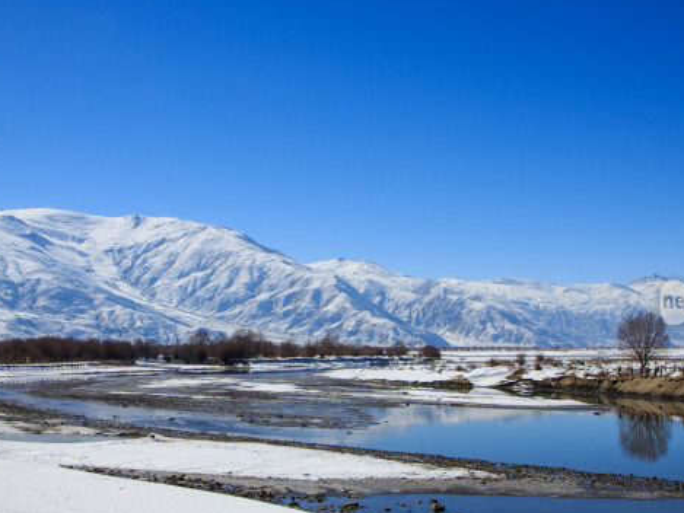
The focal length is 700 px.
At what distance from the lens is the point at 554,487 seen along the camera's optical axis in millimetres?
22915

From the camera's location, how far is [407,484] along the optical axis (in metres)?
23.2

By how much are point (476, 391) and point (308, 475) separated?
159 feet

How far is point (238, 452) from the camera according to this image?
2911cm

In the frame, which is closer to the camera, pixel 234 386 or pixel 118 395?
pixel 118 395

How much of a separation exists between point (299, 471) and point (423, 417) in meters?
23.1

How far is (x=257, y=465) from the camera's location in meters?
26.1

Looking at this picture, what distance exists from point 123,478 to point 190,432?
14713 millimetres

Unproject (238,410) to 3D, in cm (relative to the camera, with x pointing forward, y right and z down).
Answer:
(5100, -746, 1129)

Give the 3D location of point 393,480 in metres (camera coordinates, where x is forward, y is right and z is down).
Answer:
(23.94, 1.79, 7.86)

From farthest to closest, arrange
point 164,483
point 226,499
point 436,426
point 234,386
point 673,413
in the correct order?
point 234,386 → point 673,413 → point 436,426 → point 164,483 → point 226,499

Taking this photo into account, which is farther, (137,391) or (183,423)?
(137,391)

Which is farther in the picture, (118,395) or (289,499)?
(118,395)

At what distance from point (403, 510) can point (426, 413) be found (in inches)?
1226

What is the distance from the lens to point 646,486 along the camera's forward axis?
75.7 ft

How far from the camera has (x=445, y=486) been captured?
23048 millimetres

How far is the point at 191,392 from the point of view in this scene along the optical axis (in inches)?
2782

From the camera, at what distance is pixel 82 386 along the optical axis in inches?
3164

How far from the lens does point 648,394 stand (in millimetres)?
65774

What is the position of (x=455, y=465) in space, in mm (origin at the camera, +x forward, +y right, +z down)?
(26938, 4503, 8318)

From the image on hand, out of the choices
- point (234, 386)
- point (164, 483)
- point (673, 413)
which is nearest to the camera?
point (164, 483)

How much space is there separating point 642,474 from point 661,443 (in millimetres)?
10261

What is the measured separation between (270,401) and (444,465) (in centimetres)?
3391
